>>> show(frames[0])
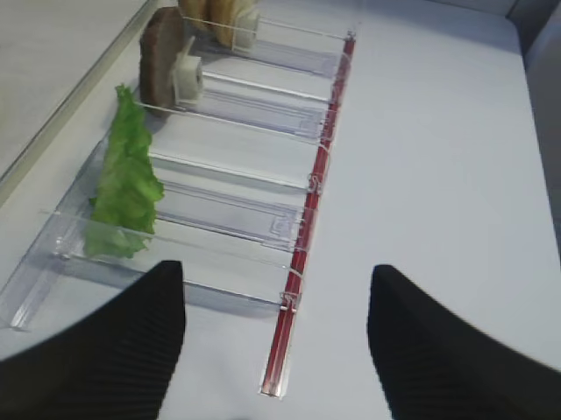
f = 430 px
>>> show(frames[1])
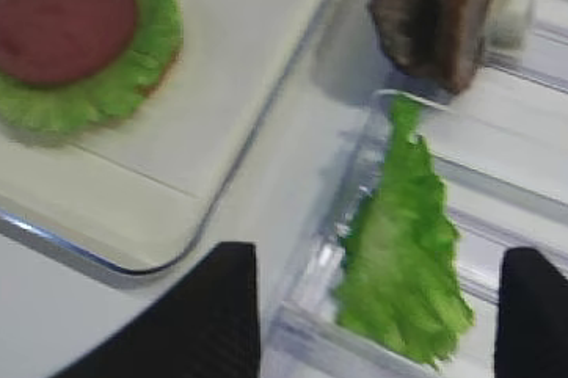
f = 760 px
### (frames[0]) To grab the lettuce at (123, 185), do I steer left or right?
left

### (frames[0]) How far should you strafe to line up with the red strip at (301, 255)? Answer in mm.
right: 16 mm

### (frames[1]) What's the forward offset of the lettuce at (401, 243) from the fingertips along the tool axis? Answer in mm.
approximately 157 mm

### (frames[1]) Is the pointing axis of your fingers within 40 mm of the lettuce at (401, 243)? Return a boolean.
false

